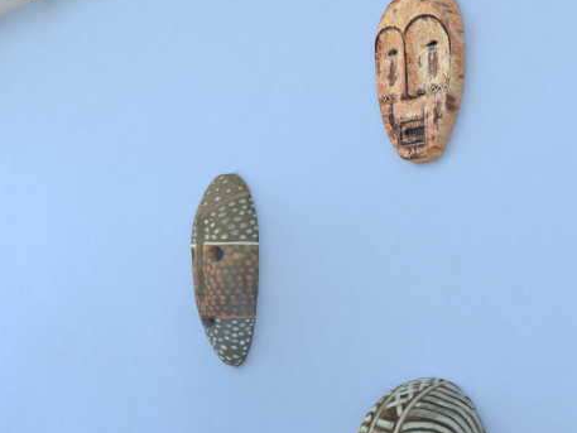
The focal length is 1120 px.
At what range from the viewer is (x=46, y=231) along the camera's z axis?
407 centimetres

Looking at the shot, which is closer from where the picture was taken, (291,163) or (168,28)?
(291,163)

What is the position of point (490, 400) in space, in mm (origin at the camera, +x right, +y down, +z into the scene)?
(437, 399, 2385)

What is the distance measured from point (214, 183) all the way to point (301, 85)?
0.41 meters

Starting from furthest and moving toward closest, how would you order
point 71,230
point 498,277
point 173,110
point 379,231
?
point 71,230 > point 173,110 > point 379,231 > point 498,277

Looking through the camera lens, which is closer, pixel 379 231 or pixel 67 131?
pixel 379 231

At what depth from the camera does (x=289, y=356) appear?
2.95m

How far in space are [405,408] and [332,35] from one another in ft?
3.18

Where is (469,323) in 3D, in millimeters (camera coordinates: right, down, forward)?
(398, 236, 2439)

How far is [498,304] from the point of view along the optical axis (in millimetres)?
2370

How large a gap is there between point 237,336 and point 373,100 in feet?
2.58

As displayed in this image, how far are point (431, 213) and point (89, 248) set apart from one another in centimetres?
162

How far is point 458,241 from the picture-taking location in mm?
2465

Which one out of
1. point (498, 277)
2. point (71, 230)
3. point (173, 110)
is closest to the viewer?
point (498, 277)

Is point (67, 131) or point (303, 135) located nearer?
point (303, 135)

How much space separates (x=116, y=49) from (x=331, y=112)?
1108 mm

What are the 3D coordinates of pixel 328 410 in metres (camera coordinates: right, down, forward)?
(0.10, 0.49, 2.82)

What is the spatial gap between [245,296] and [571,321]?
1.08 m

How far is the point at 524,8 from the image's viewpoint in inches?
91.4

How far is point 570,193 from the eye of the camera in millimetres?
2221

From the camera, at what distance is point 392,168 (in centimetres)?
264

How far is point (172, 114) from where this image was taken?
134 inches

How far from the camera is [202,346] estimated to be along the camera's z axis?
3.28 m
